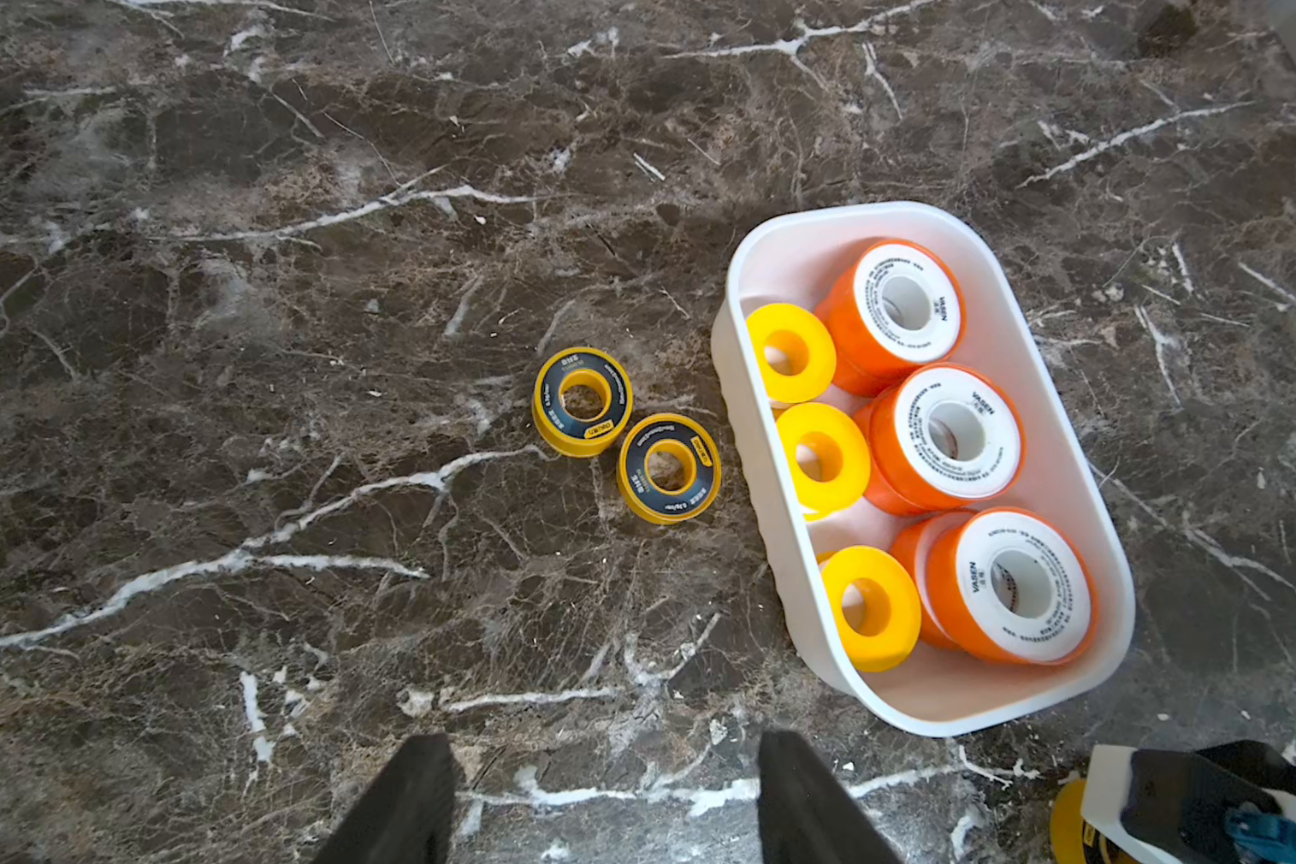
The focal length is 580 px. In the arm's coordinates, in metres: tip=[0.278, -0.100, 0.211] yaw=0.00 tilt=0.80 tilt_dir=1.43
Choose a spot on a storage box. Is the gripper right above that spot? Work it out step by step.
Storage box: at (750, 470)
Spot straight below the gripper: (543, 679)
Offset right in the image ≈ 0.107 m
Offset up in the image ≈ 0.098 m
Image right, in the arm's axes = (cos(yaw), sin(yaw)) = (cos(0.00), sin(0.00)) = (1.000, 0.000)
Image up, in the arm's axes = (-sin(yaw), cos(yaw)) = (0.000, 1.000)
Move = offset right × image right + offset up × image up = 0.107 × (1.000, 0.000) + 0.098 × (0.000, 1.000) = (0.107, 0.098) m
New position = tip + move = (0.278, -0.100) + (0.107, 0.098) = (0.385, -0.002) m
Length of the move = √(0.107² + 0.098²) = 0.145 m
Lined up (within 0.02 m)? 0.145 ≥ 0.02, so no
